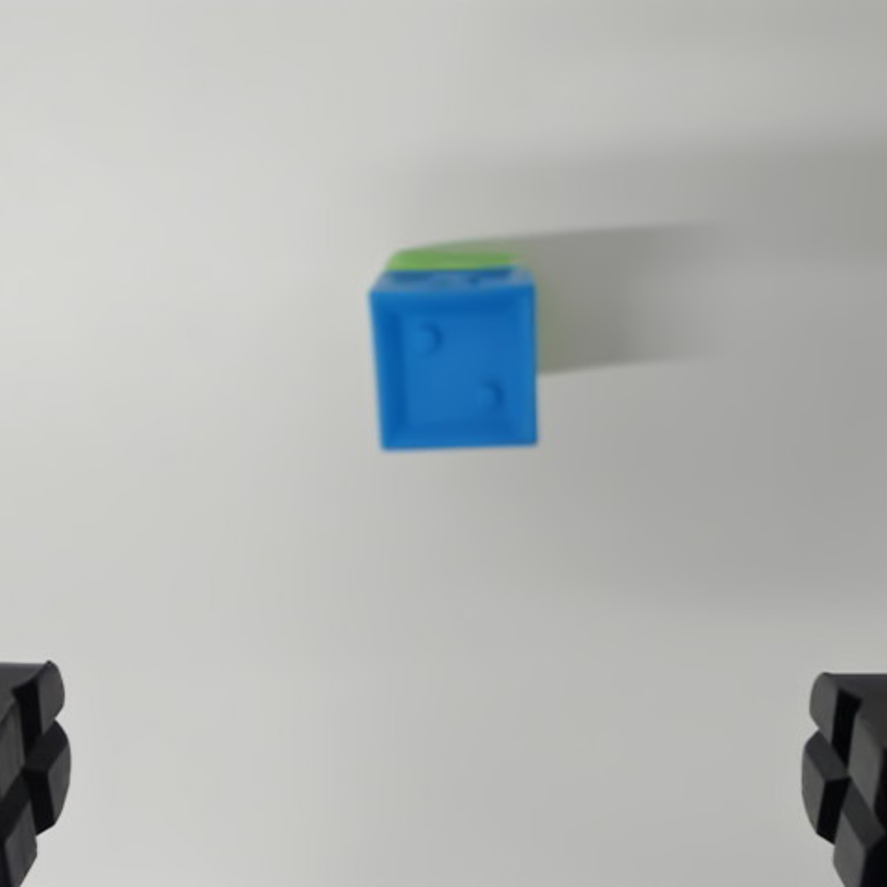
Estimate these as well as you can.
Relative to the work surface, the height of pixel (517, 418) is 10.1 cm.
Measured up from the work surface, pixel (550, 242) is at 0.0 cm.
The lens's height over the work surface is 40.2 cm.
